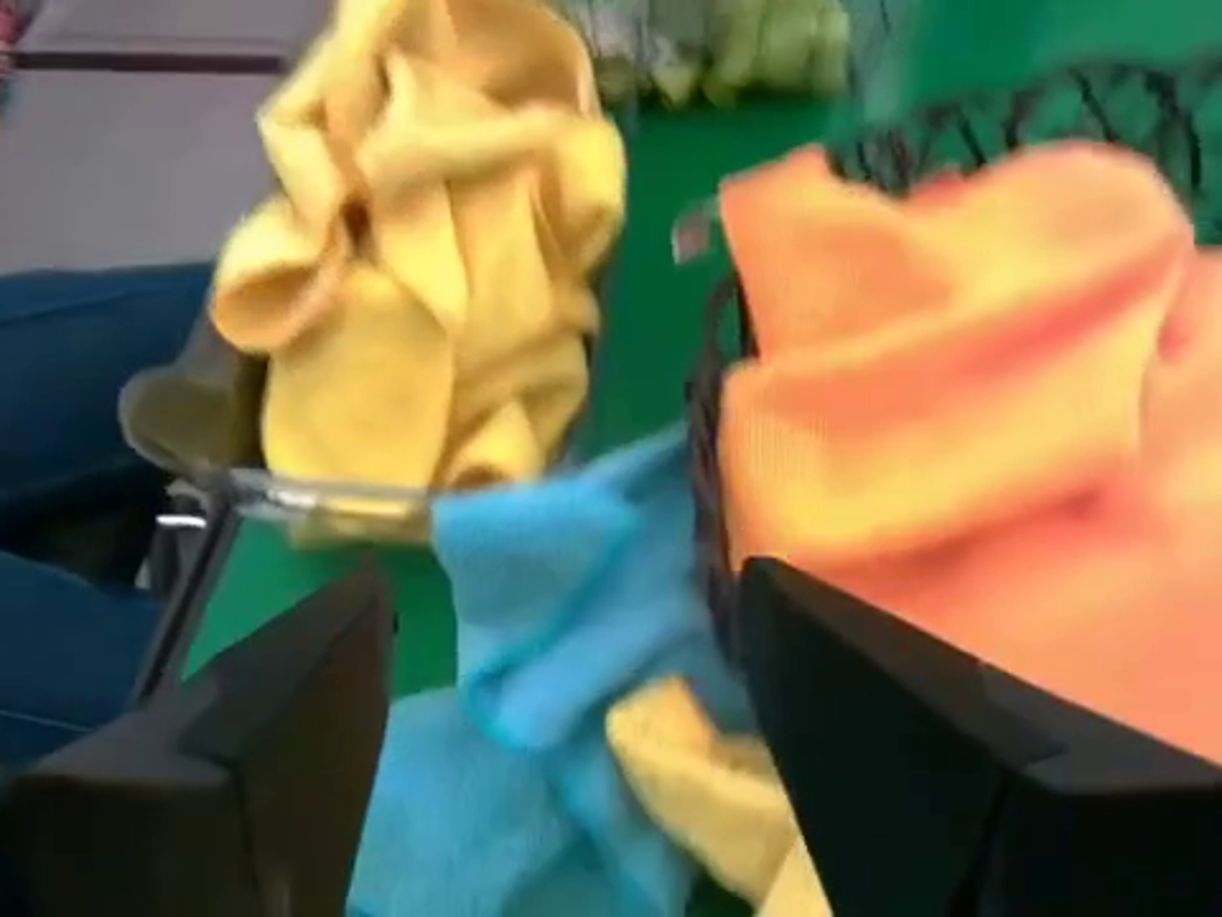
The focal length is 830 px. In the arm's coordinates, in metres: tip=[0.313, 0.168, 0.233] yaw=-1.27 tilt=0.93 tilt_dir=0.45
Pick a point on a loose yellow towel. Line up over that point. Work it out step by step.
Loose yellow towel: pixel (706, 767)
Going straight down, the gripper lands at: (647, 813)
Error right in the picture ≈ 0.018 m
Error up in the picture ≈ 0.009 m
Picture right, in the arm's axes = (cos(yaw), sin(yaw)) = (cos(-1.27), sin(-1.27)) = (0.296, -0.955)
Picture up, in the arm's axes = (-sin(yaw), cos(yaw)) = (0.955, 0.296)
Move = error right · picture right + error up · picture up = 0.018 · (0.296, -0.955) + 0.009 · (0.955, 0.296) = (0.014, -0.015) m
New position = tip + move = (0.313, 0.168) + (0.014, -0.015) = (0.327, 0.153) m
Distance to move = √(0.014² + (-0.015)²) = 0.021 m
Lined up already (within 0.02 m)? 0.021 ≥ 0.02, so no
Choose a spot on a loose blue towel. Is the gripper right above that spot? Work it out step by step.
Loose blue towel: pixel (540, 599)
Going straight down, the gripper lands at: (647, 813)
Error right in the picture ≈ -0.025 m
Error up in the picture ≈ 0.054 m
Picture right, in the arm's axes = (cos(yaw), sin(yaw)) = (cos(-1.27), sin(-1.27)) = (0.296, -0.955)
Picture up, in the arm's axes = (-sin(yaw), cos(yaw)) = (0.955, 0.296)
Move = error right · picture right + error up · picture up = -0.025 · (0.296, -0.955) + 0.054 · (0.955, 0.296) = (0.044, 0.040) m
New position = tip + move = (0.313, 0.168) + (0.044, 0.040) = (0.357, 0.208) m
Distance to move = √(0.044² + 0.040²) = 0.059 m
Lined up (within 0.02 m)? 0.059 ≥ 0.02, so no
